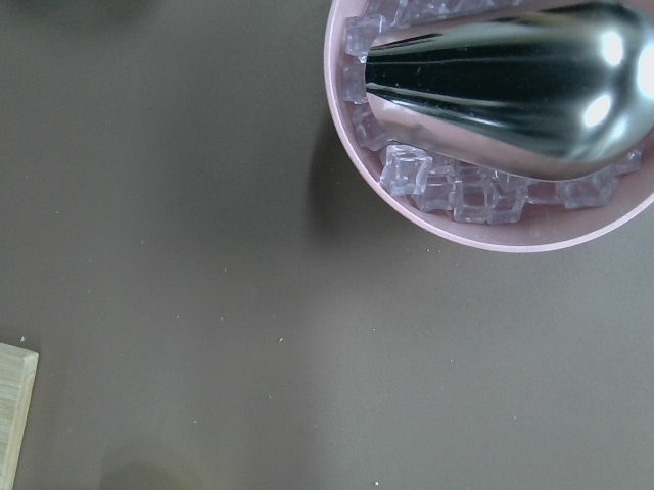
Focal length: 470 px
Operator: distance from camera to the spot at pixel (351,474)? Tell me briefly.
Robot: I'd say 13.7 in.
Operator: How much farther away does the spot at pixel (516,315) sit than the spot at pixel (501,79)? Tell me briefly.
Robot: Around 4.2 in deeper.
Operator: The spot at pixel (232,106) is how far from the camera? Tell me briefly.
Robot: I'd estimate 13.6 in.
Operator: Quick one: depth of the spot at pixel (175,90)? Tell me briefly.
Robot: That's 13.6 in.
Operator: is the spot at pixel (199,29) further away than 31 in from cam
Robot: Nope.
Operator: What distance separates the spot at pixel (156,319) from the camera? Tell me briefly.
Robot: It's roughly 13.8 in from the lens.
